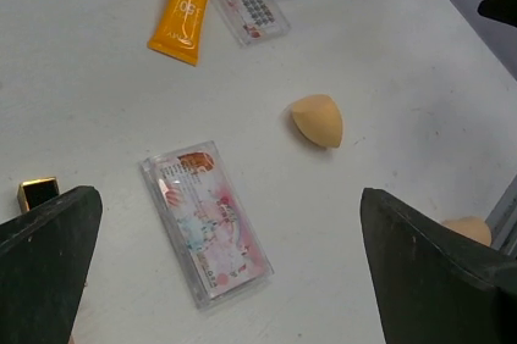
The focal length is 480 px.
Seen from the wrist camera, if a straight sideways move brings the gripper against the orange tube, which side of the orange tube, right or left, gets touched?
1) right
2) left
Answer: 1
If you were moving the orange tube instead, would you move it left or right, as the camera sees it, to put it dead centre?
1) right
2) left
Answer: 1
